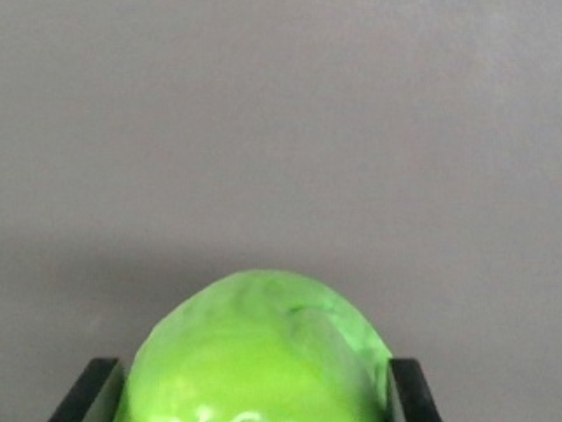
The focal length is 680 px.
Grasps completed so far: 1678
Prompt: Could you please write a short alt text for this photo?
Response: A shiny, rounded bright green object sits between two dark gripper fingers above a plain grey surface.

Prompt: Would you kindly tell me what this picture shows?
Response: It shows a glossy bright green rounded object at the bottom of the view, between the dark fingers of a gripper, with a plain grey surface behind it.

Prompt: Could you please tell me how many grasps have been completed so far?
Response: 1678 grasps.

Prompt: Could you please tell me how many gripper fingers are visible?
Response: Two gripper fingers.

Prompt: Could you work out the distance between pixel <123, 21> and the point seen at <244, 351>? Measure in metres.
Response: 0.303m

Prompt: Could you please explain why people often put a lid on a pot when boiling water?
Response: A lid traps heat and steam, so the water comes to a boil faster and uses less energy.

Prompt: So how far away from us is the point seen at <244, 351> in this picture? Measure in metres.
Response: 0.141m

